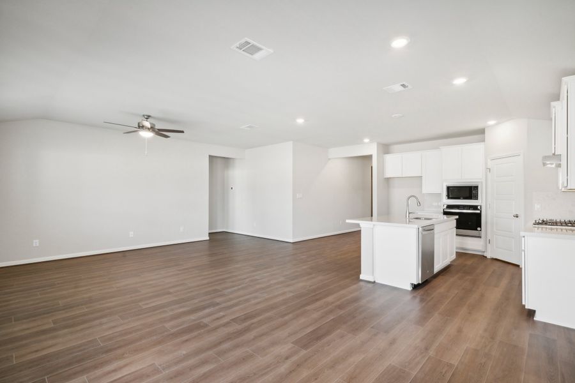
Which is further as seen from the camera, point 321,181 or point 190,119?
point 321,181

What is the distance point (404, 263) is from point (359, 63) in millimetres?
2705

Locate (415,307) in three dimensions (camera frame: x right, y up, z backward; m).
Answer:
(1.50, -1.36, -3.10)

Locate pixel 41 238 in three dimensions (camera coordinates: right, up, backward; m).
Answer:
(-4.84, -0.92, -5.21)

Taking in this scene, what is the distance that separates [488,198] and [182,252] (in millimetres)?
6727

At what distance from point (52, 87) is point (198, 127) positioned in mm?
2613

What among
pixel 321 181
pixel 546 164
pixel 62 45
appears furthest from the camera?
pixel 321 181

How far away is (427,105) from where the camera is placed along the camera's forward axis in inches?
167

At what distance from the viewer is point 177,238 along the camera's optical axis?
7109mm

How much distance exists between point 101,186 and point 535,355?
290 inches

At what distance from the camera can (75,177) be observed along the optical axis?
5594mm

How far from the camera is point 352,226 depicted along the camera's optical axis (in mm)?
9219

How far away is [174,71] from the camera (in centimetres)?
305

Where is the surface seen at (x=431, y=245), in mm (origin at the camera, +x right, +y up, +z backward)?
(2176, -815, -4008)

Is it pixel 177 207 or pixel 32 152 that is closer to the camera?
pixel 32 152

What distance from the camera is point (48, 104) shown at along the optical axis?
425 cm

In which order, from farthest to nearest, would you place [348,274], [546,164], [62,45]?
[348,274] > [546,164] > [62,45]

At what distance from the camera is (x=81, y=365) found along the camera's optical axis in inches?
81.4

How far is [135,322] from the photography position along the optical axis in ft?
9.11

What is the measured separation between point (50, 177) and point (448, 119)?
7892 mm

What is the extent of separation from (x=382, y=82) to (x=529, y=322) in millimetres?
3089

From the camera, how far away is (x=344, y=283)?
396 centimetres
